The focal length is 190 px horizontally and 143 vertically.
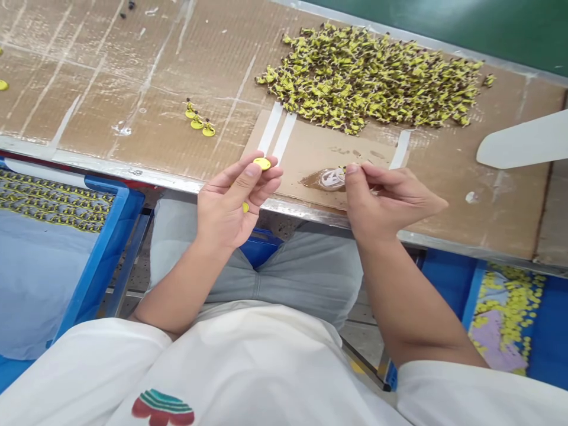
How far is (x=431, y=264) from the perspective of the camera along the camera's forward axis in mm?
641

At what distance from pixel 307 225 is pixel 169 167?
1.242 ft

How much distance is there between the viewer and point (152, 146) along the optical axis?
21.8 centimetres

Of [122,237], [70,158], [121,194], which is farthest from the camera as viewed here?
[122,237]

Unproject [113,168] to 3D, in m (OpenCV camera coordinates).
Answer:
(-0.229, -0.082, 0.201)

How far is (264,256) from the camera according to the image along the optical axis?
0.60 meters

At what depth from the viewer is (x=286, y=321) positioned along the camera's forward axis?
0.993 feet

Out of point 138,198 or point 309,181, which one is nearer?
point 309,181

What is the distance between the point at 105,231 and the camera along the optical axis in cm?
27.7

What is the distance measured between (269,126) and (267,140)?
0.089ft

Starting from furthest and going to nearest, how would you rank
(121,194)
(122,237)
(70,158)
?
(122,237) > (121,194) > (70,158)

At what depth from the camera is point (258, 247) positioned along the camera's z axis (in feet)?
1.91

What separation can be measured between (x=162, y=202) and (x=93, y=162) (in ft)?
0.54

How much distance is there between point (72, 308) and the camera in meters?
0.25

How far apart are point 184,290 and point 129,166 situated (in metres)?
0.23

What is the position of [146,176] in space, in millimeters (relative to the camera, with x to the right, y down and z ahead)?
(-187, -68, 216)

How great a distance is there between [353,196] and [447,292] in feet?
1.82

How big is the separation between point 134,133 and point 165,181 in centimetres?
9.9

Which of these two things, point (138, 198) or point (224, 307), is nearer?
point (224, 307)

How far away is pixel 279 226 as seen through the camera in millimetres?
1028

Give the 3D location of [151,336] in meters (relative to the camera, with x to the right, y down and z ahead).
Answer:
(-0.159, 0.203, 0.195)

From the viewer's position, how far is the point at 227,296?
0.34 meters
